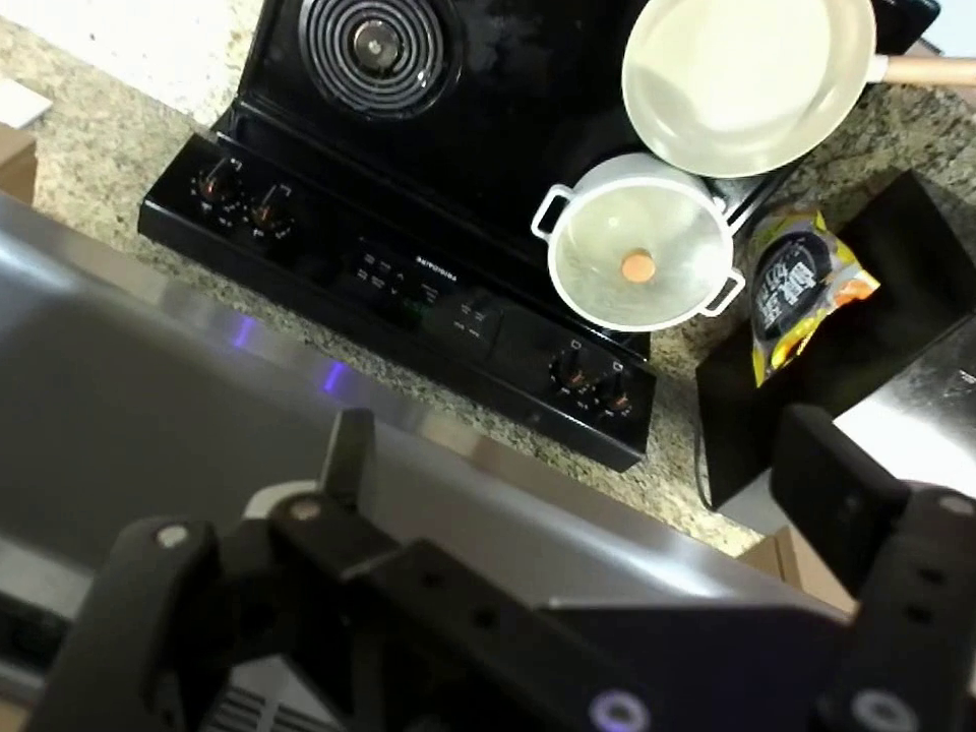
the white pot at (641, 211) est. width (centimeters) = 22.5
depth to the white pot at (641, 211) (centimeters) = 96.8
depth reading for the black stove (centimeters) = 102.6
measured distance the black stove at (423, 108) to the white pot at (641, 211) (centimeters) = 32.8
